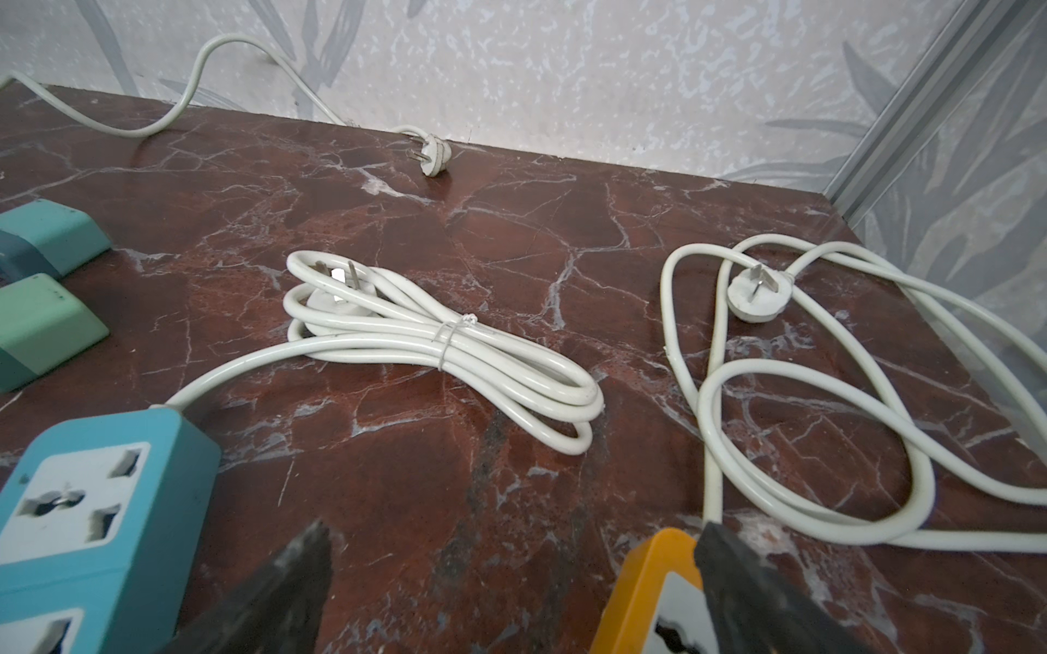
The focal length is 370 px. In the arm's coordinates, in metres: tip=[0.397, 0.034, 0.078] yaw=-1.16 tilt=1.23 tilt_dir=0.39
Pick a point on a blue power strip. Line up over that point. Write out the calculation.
Blue power strip: at (107, 491)
Spot straight below the gripper: (498, 598)
Offset right in the image: about -0.139 m
Offset up in the image: about 0.019 m
Image right, in the arm's axes = (cos(yaw), sin(yaw)) = (cos(-1.16), sin(-1.16)) = (0.399, -0.917)
Image up, in the arm's axes = (-sin(yaw), cos(yaw)) = (0.917, 0.399)
Move = offset right * image right + offset up * image up = -0.139 * (0.399, -0.917) + 0.019 * (0.917, 0.399) = (-0.038, 0.135) m
New position = tip + move = (0.397, 0.034) + (-0.038, 0.135) = (0.359, 0.169) m
Distance to move = sqrt((-0.038)^2 + 0.135^2) = 0.140 m
Lined up to begin with (within 0.02 m)? 0.140 >= 0.02, so no
